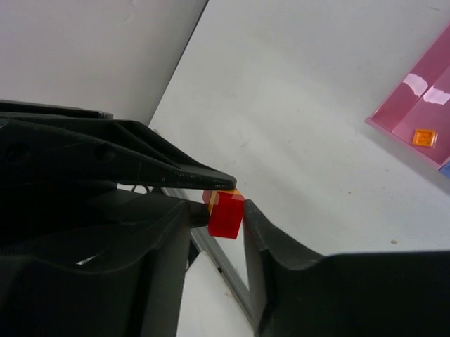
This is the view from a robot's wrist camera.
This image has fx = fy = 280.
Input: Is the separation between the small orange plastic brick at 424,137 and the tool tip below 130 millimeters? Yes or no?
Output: No
